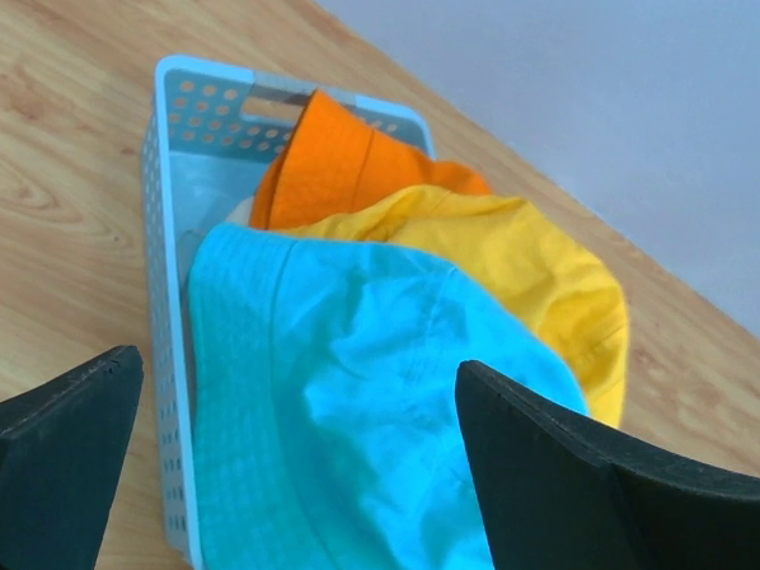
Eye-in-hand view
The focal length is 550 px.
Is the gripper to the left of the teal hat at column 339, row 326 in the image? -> yes
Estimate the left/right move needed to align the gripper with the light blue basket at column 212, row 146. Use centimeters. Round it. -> 7 left
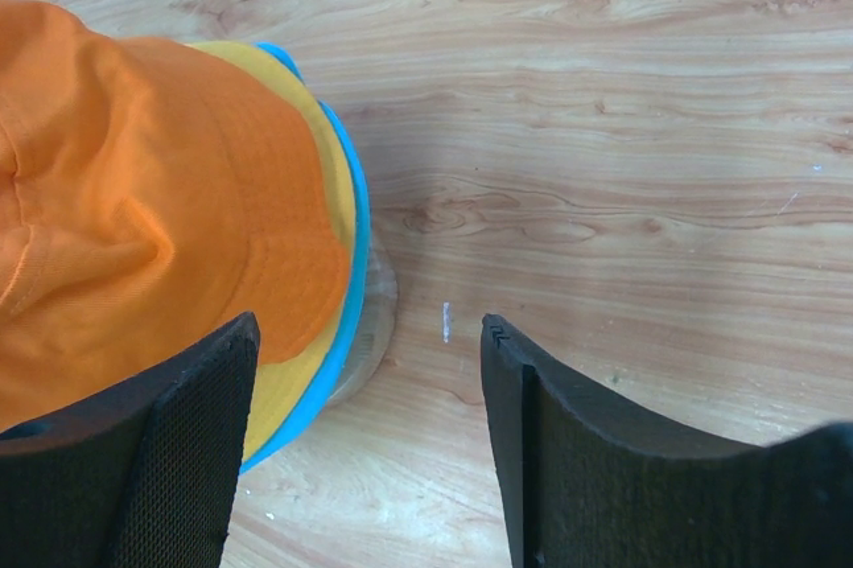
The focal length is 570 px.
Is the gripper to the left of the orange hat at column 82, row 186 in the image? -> no
